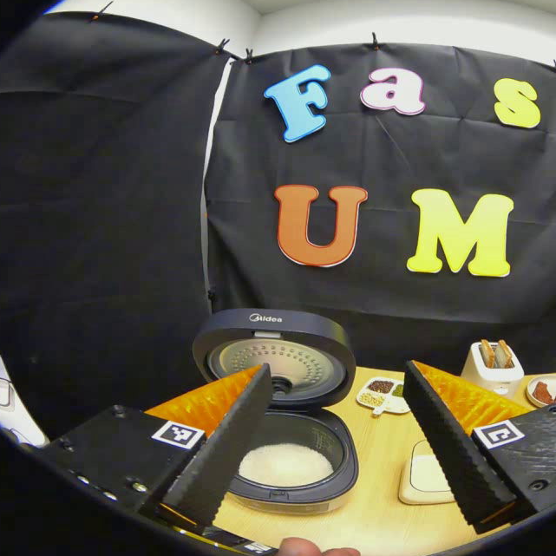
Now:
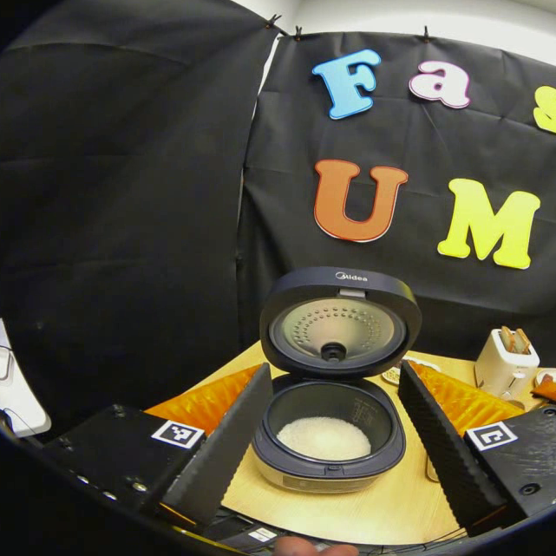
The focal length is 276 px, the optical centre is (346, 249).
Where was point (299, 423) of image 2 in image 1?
[262, 450]
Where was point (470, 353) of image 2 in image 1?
[454, 369]
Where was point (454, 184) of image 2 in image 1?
[417, 196]
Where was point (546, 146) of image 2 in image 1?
[513, 142]
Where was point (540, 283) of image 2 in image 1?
[524, 288]
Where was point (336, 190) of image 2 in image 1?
[297, 215]
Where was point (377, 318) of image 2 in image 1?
[309, 355]
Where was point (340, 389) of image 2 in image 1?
[294, 418]
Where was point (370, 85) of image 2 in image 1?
[322, 102]
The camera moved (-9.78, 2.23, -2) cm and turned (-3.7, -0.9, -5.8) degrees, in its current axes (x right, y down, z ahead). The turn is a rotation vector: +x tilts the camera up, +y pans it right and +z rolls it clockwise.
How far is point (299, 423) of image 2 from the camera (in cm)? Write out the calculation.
Same point in image 1: (262, 450)
Lens distortion: too large to triangulate
Depth ≈ 37.5 cm
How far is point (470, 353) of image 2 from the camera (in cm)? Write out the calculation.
Same point in image 1: (454, 369)
Lens distortion: too large to triangulate
Depth ≈ 86.2 cm
